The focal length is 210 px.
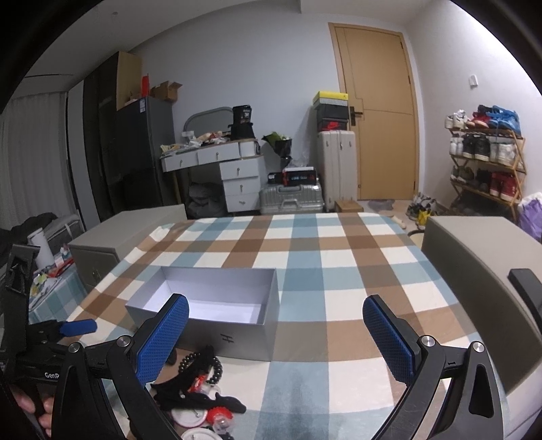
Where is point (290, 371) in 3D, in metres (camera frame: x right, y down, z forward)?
(0.014, 0.143, 0.185)

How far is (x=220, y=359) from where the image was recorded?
0.204 metres

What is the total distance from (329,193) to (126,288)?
62.29 inches

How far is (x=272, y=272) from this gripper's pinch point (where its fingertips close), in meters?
0.133

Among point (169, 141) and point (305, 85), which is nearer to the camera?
point (305, 85)

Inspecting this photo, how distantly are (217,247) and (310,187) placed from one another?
44.57 inches

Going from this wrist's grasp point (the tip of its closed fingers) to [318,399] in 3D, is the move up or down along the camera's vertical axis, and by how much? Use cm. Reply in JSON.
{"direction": "down", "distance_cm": 12.0}

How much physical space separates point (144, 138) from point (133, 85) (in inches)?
37.23

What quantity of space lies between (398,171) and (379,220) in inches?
75.90

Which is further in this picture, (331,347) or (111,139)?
(111,139)

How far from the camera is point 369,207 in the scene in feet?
6.316

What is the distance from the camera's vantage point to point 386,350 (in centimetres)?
7.5

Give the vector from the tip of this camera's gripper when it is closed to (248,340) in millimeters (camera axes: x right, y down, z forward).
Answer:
(-29, 67, 57)

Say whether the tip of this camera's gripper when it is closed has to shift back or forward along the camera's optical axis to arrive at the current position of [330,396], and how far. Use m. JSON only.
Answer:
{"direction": "forward", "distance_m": 0.022}

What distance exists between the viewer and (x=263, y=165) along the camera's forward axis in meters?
1.933

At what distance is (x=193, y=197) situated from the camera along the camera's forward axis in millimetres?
1957

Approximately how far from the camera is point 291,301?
289 millimetres

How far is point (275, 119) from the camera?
1890 mm

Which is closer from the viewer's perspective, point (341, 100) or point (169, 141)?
point (341, 100)

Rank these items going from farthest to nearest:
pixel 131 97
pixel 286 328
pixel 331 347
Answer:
pixel 131 97
pixel 286 328
pixel 331 347

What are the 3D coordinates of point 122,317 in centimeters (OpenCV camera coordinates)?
(-25.7, 13.8, 25.8)

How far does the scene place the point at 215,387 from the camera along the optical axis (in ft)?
0.543

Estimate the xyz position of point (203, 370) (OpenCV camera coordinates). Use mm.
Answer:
(-75, 138, 172)

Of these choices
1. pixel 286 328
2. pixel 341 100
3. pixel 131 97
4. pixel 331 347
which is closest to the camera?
pixel 331 347

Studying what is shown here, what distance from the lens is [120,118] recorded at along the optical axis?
4.884 ft

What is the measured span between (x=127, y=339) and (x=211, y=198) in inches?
82.09

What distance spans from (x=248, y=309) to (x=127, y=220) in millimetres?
655
